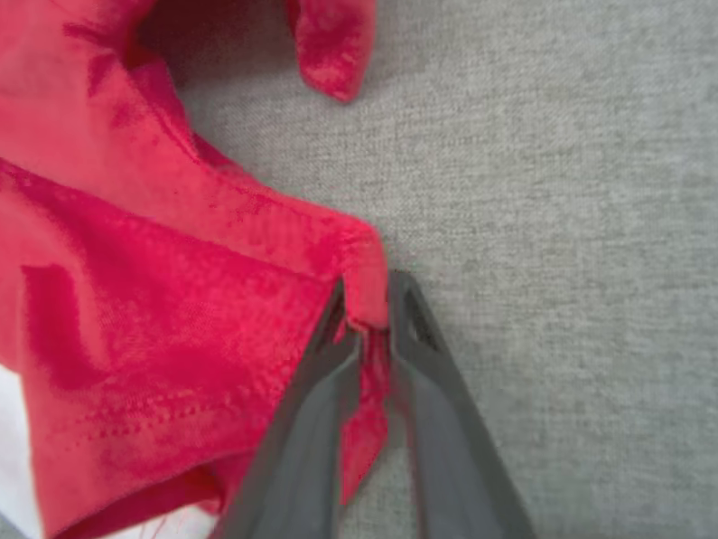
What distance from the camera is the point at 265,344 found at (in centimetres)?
10.5

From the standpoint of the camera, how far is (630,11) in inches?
3.49

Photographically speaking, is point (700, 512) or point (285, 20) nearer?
point (700, 512)

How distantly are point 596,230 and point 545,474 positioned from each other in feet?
0.16

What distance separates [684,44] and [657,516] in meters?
0.09

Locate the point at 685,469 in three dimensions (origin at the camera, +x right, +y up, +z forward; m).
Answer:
(0.057, -0.035, 0.078)

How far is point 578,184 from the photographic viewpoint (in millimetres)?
88

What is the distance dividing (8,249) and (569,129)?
0.16m

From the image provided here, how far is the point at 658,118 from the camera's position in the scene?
8.4 centimetres

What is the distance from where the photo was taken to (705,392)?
7.8cm

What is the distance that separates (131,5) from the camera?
91 mm

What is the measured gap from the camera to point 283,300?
10.5 centimetres

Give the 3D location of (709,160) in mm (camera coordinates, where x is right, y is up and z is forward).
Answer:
(65, 20, 81)

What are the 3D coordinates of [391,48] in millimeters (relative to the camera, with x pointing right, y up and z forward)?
(8, 55, 107)

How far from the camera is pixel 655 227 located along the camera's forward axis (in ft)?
0.27

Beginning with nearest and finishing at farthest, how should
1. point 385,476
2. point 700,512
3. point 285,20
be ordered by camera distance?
point 700,512
point 385,476
point 285,20

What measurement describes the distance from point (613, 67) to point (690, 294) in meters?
0.05

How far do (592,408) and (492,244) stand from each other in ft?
0.12

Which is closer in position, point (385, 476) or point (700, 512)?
point (700, 512)

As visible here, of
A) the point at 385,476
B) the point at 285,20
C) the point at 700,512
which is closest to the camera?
the point at 700,512

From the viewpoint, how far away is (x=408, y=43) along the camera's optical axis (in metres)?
0.11

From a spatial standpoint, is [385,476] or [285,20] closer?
[385,476]
